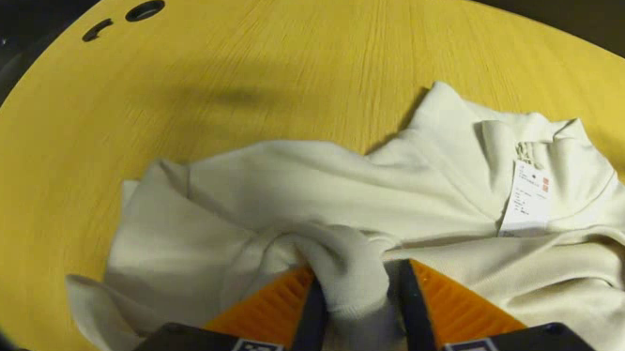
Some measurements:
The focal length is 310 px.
Q1. Are the camera and the spot at (303, 167) separated by more than 370 mm? Reply YES or NO.
A1. NO

Q2. Please tell me the depth of the spot at (502, 348) as seen from the camera. (in mm) A rough figure will do. Number only.
A2. 55

Q3. How far are the spot at (303, 167) and the spot at (502, 348) from each other in mm? A rough figure will do. Number only.
A3. 140

Q4. Can you tell how far the spot at (191, 252) is from the camera in mm? A rough figure will do. Number only.
A4. 141

Q5. Need depth of the spot at (201, 321) from the camera. (in mm) A rough figure will do. Number only.
A5. 126

Q6. How far from the spot at (191, 252) is the spot at (612, 81) in mm? A rough figure will do. Number only.
A6. 516

Q7. Distance of the spot at (568, 109) from the lens in mm? A rough figure will do. Number only.
A7. 212

